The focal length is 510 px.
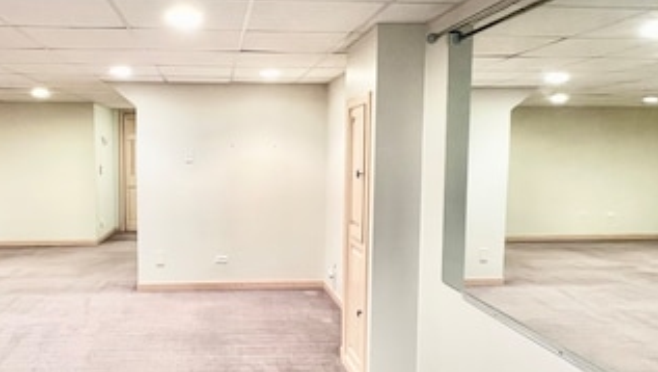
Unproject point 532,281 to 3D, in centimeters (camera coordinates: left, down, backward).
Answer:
(-229, 111, -629)

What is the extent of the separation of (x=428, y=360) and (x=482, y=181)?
3571 mm

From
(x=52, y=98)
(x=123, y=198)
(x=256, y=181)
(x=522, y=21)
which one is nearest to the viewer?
(x=522, y=21)

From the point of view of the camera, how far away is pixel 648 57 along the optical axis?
14.5 ft

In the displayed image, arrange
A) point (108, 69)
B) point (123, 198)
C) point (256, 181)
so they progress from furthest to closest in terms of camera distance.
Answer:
1. point (123, 198)
2. point (256, 181)
3. point (108, 69)

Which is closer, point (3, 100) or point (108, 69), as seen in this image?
point (108, 69)

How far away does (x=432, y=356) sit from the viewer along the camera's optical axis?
11.0ft

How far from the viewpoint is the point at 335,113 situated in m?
6.08

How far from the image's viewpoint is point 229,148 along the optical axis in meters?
6.32

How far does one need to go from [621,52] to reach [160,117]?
4729 mm

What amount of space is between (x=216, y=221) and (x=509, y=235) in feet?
14.8

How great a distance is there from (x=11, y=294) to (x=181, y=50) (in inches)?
156

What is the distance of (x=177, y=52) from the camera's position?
13.7 ft

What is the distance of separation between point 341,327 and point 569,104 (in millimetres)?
5418

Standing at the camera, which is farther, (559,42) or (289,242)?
(289,242)

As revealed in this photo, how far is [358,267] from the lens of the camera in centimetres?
392

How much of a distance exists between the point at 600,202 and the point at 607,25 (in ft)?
18.3

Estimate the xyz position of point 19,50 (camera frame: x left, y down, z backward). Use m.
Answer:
(2.60, -1.13, -3.90)

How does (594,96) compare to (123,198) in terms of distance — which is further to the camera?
(123,198)

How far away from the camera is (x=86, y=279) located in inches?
256

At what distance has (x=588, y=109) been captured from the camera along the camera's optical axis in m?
8.40

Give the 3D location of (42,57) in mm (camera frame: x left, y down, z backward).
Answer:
(2589, -1157, -4214)

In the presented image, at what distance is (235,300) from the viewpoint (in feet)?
19.5
